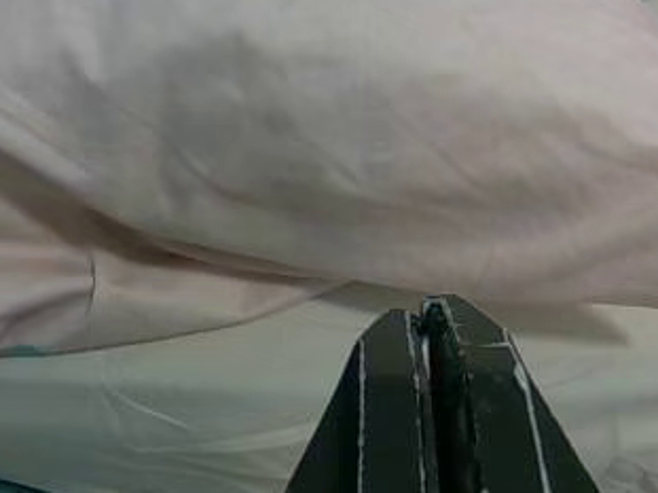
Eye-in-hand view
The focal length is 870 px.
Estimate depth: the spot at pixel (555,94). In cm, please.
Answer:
Somewhere near 30.4 cm.
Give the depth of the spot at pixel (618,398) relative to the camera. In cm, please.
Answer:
37.8 cm.
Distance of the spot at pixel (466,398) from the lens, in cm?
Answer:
About 8.0 cm from the camera.
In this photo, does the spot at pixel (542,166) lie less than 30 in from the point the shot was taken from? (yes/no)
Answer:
yes
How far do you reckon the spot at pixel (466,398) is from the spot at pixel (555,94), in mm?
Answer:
Approximately 245 mm.
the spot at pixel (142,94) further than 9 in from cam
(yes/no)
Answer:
yes
